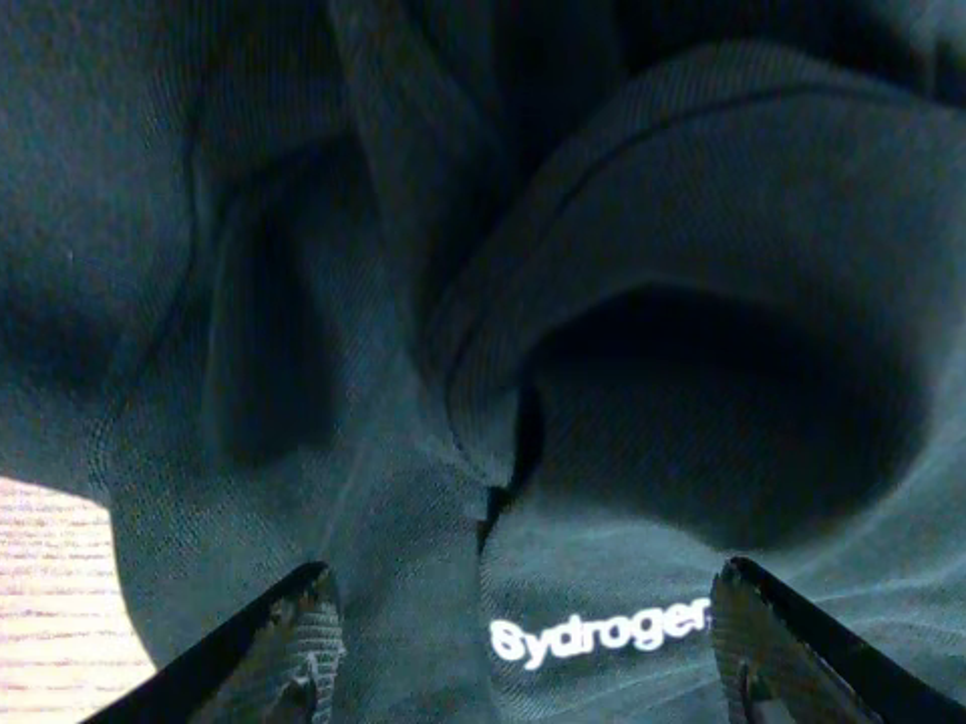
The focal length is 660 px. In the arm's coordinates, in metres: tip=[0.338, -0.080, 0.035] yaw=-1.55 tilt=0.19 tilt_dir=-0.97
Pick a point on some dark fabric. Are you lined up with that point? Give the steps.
Dark fabric: pixel (504, 302)
Going straight down, the gripper lands at: (504, 516)
Error right in the image: about 0.000 m
Error up in the image: about 0.040 m
Image right, in the arm's axes = (cos(yaw), sin(yaw)) = (cos(-1.55), sin(-1.55)) = (0.021, -1.000)
Image up, in the arm's axes = (-sin(yaw), cos(yaw)) = (1.000, 0.021)
Move = error right * image right + error up * image up = 0.000 * (0.021, -1.000) + 0.040 * (1.000, 0.021) = (0.040, 0.001) m
Goal = tip + move = (0.338, -0.080) + (0.040, 0.001) = (0.378, -0.079) m
Distance to move = sqrt(0.040^2 + 0.001^2) = 0.040 m
Lined up (within 0.02 m)? 0.040 >= 0.02, so no
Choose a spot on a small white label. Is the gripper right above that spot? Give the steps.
Small white label: pixel (570, 640)
Going straight down, the gripper lands at: (504, 516)
Error right in the image: about 0.014 m
Error up in the image: about -0.036 m
Image right, in the arm's axes = (cos(yaw), sin(yaw)) = (cos(-1.55), sin(-1.55)) = (0.021, -1.000)
Image up, in the arm's axes = (-sin(yaw), cos(yaw)) = (1.000, 0.021)
Move = error right * image right + error up * image up = 0.014 * (0.021, -1.000) + (-0.036) * (1.000, 0.021) = (-0.036, -0.015) m
Goal = tip + move = (0.338, -0.080) + (-0.036, -0.015) = (0.302, -0.095) m
Distance to move = sqrt((-0.036)^2 + (-0.015)^2) = 0.039 m
Lined up (within 0.02 m)? 0.039 >= 0.02, so no
